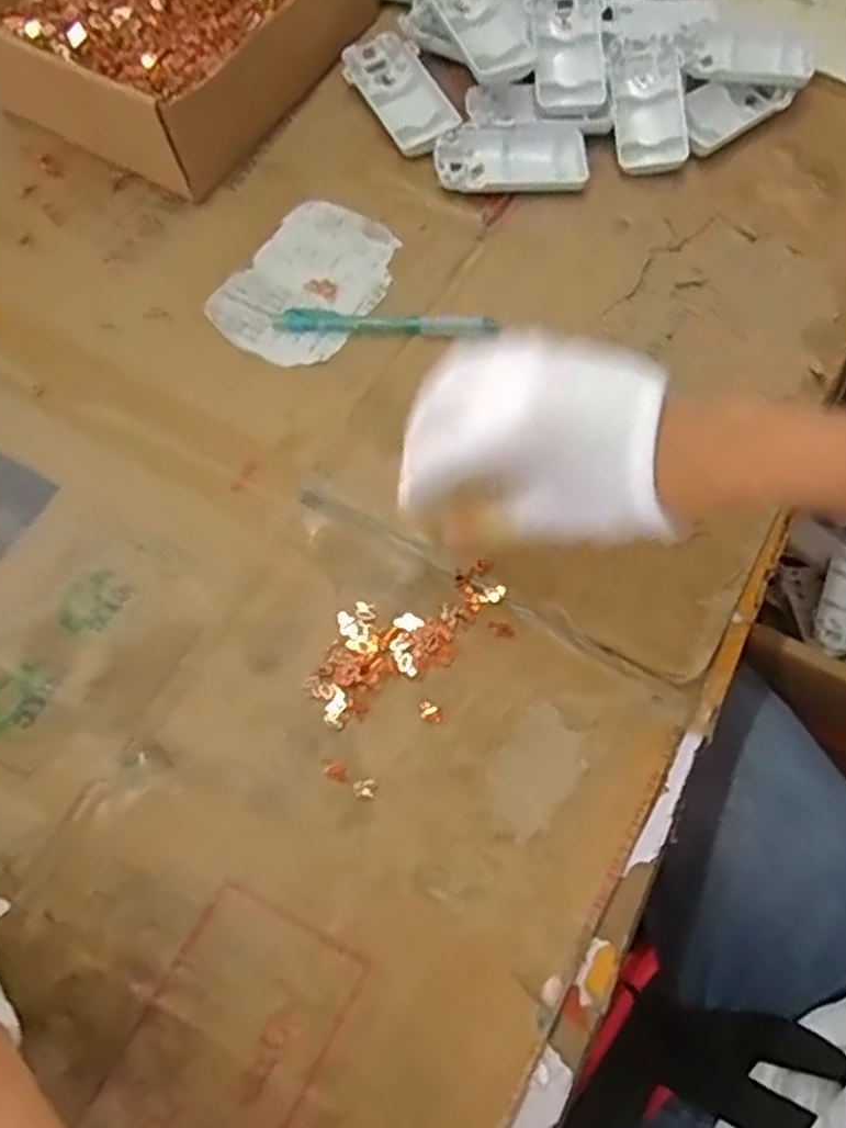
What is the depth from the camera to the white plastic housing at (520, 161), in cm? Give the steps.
Edge pixels: (432, 158), (586, 156)
True size across the line of sight ≈ 9.9 cm
Size in the image = √((586 − 432)² + (158 − 156)²) = 154 px
Focal length ≈ 830 px
Depth = focal length × true size ÷ size in the image = 830 × 9.9 ÷ 154 = 53.4 cm
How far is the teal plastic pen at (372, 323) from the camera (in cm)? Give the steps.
Edge pixels: (273, 320), (498, 328)
True size across the line of sight ≈ 13.3 cm
Size in the image = √((498 − 273)² + (328 − 320)²) = 225 px
Depth = focal length × true size ÷ size in the image = 830 × 13.3 ÷ 225 = 49.1 cm
